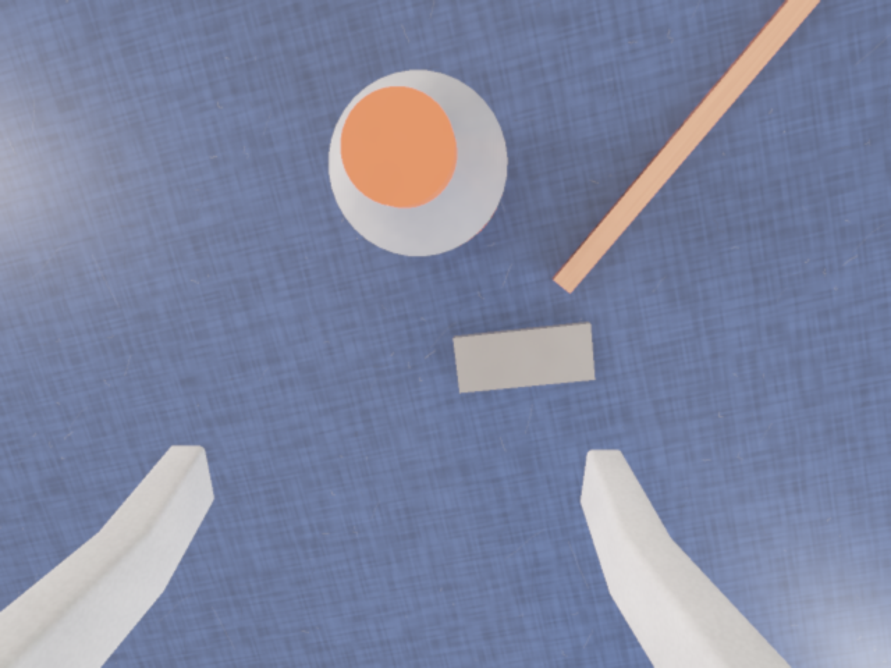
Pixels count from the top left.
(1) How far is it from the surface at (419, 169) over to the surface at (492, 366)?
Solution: 7 in.
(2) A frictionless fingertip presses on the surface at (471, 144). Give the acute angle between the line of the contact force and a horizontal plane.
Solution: 30 deg.
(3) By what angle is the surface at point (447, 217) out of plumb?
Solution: 30 deg.
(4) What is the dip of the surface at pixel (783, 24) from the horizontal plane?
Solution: 1 deg.
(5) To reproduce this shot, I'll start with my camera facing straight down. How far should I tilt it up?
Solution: 11 deg.
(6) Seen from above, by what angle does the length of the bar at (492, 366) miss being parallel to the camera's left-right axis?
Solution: 7 deg.
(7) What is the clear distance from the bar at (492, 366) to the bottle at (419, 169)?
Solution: 2 in.
